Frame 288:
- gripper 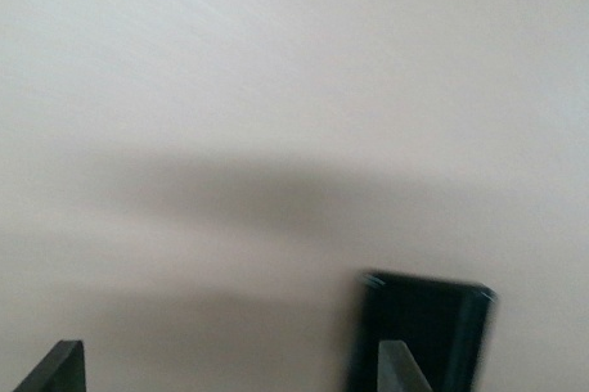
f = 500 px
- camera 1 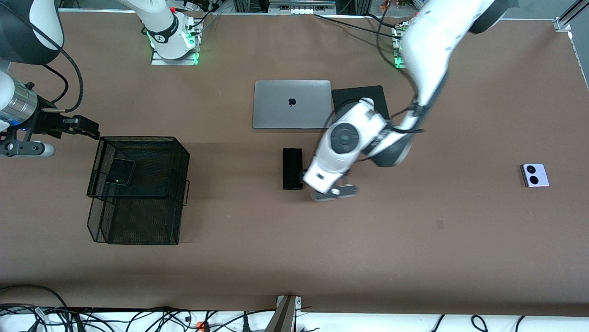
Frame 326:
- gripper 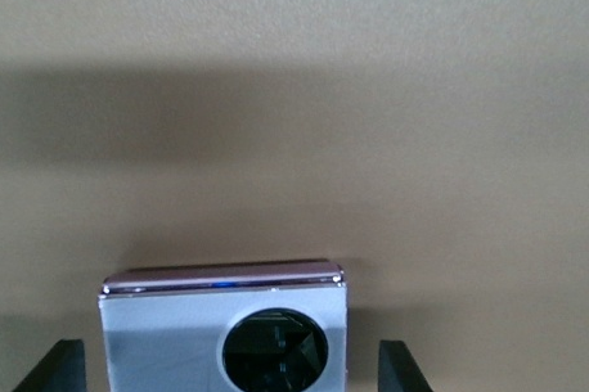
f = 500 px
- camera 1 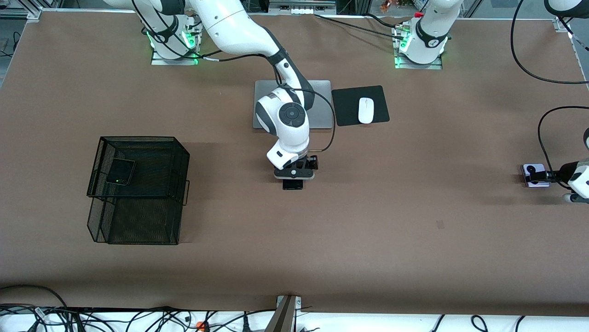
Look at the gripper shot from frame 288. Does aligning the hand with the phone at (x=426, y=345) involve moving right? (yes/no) yes
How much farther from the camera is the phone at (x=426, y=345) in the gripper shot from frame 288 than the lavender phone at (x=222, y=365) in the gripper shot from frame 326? 11.3 centimetres
